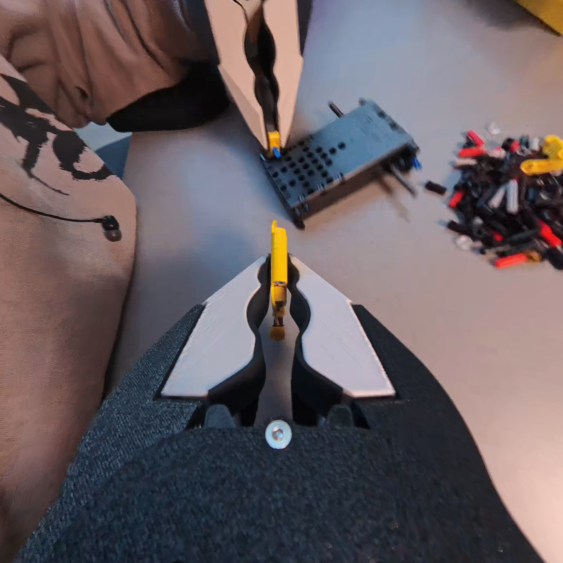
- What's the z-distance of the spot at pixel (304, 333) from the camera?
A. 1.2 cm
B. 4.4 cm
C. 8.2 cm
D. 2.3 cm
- C
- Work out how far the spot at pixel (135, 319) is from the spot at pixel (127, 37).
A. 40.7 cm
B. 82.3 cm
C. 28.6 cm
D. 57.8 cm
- C
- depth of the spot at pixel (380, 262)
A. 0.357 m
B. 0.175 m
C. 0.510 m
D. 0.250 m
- B
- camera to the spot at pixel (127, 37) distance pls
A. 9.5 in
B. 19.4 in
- A
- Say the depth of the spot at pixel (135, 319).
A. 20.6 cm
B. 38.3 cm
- A
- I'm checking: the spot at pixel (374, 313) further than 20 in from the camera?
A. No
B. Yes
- A
